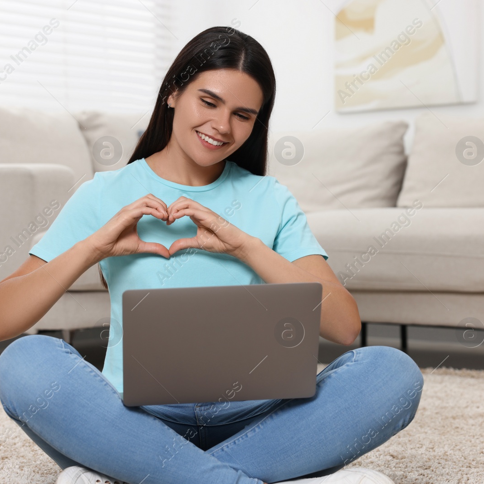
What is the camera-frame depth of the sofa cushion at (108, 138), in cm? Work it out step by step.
Edges: (75, 116), (149, 116)
Physical size across the line of sight ≈ 32.6 cm
Size in pixels = 149 - 75 = 74 px
Focal length ≈ 710 px
Depth = focal length × physical size / size in pixels = 710 × 32.6 / 74 = 312.8 cm
